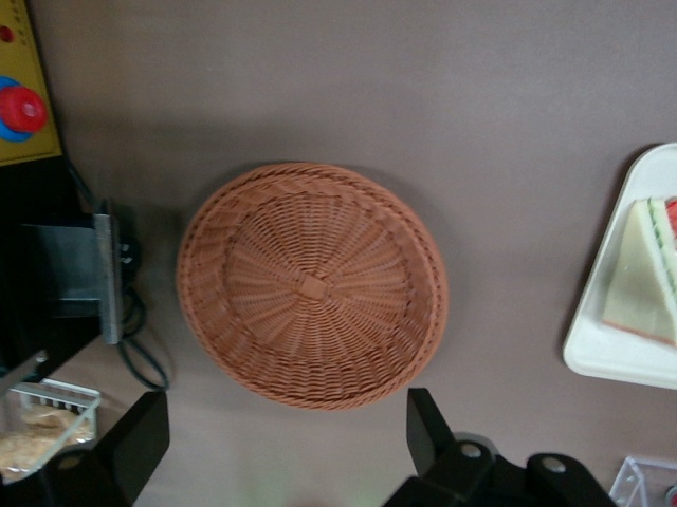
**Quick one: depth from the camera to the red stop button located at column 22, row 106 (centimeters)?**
37.9 cm

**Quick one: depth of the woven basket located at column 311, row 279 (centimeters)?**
47.3 cm

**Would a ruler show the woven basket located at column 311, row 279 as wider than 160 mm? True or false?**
true

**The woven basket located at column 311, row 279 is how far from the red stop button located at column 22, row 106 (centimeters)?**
32.4 cm

